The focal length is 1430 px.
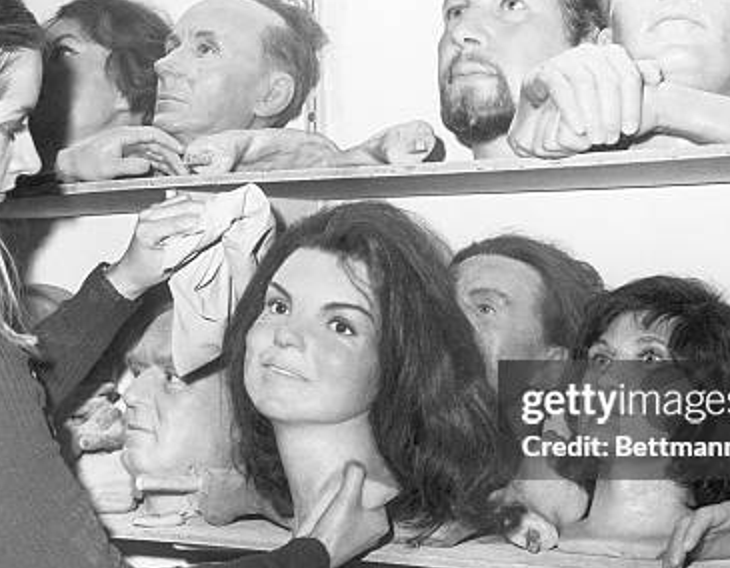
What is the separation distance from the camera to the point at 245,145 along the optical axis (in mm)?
1799

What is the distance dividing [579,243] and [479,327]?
19 cm

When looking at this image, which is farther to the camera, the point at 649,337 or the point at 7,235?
the point at 7,235

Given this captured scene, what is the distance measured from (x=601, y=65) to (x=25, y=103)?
598 millimetres

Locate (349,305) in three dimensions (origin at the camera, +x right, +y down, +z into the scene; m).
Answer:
(-0.02, 0.02, 1.67)

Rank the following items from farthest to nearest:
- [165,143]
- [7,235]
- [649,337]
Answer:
1. [7,235]
2. [165,143]
3. [649,337]

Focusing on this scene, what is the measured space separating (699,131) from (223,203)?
575 mm

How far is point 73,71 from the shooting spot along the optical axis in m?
2.05

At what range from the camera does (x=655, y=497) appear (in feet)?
5.09

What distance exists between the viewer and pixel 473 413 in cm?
166

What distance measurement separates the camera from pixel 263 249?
1.79 m

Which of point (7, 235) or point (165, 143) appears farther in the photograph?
point (7, 235)

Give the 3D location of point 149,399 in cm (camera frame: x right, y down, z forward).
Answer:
(-28, 15, 186)

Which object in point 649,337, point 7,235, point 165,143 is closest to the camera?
point 649,337

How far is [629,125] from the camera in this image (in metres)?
1.50

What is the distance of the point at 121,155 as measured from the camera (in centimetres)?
189

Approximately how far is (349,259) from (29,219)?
78 cm

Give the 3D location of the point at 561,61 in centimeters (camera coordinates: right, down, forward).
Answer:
(21, -24, 154)

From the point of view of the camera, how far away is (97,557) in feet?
3.76

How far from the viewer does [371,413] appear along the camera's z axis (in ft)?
5.51

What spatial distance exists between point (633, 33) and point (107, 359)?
880 millimetres

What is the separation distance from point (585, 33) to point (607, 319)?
13.3 inches
